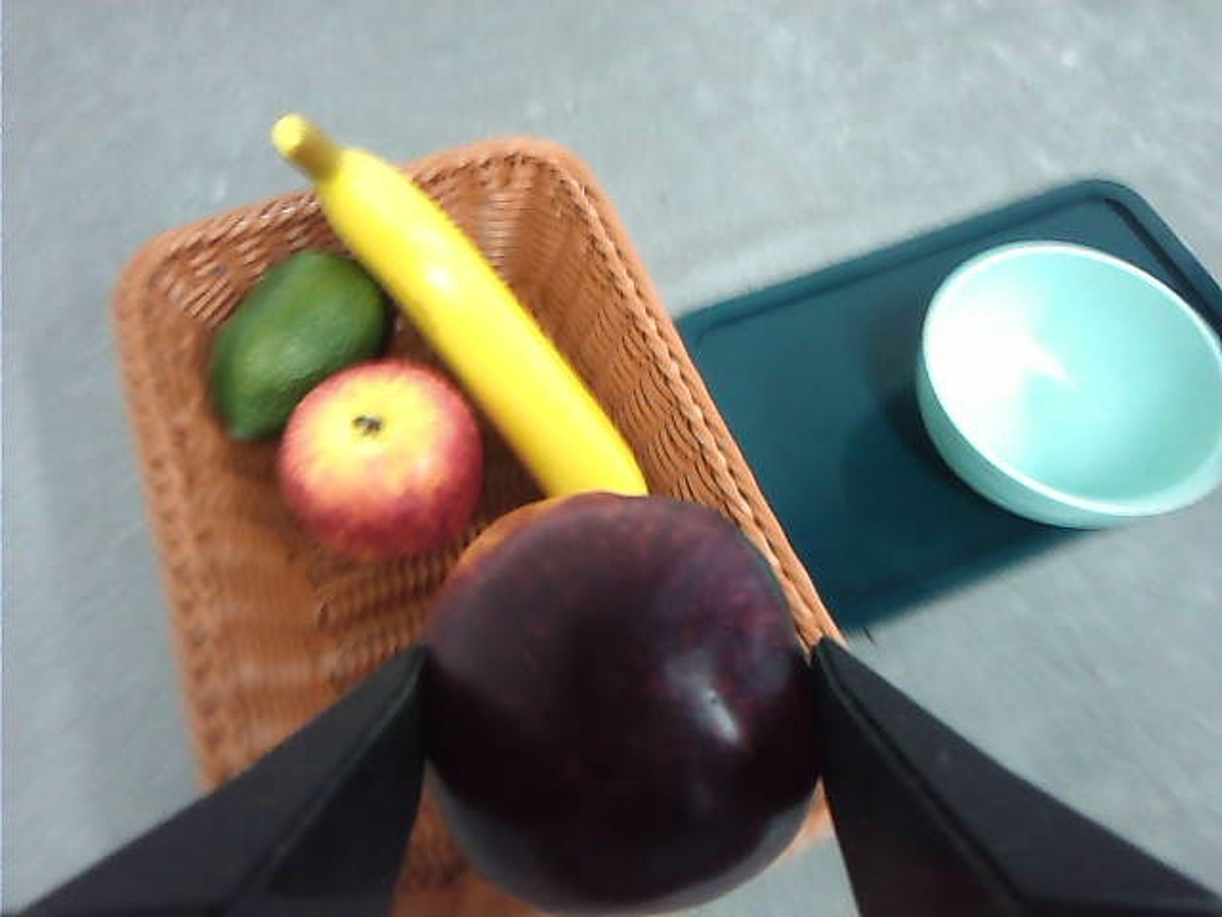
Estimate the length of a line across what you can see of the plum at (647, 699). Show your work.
True size ~ 4.9 cm
Endpoints: (425, 728), (806, 679)
Size in the image = sqrt((806 - 425)**2 + (728 - 679)**2) = 384 px
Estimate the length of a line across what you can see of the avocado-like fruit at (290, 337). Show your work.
True size ~ 7.4 cm
Endpoints: (215, 398), (368, 275)
Size in the image = sqrt((368 - 215)**2 + (398 - 275)**2) = 196 px
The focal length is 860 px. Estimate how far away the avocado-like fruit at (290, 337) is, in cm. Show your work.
Depth = focal length * true size / size in the image = 860 * 7.4 / 196 = 32.5 cm
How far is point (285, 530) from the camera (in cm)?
33.6
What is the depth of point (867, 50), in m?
0.504
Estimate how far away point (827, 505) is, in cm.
37.2
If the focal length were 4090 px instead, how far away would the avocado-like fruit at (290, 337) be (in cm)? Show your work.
Depth = focal length * true size / size in the image = 4090 * 7.4 / 196 = 154.4 cm
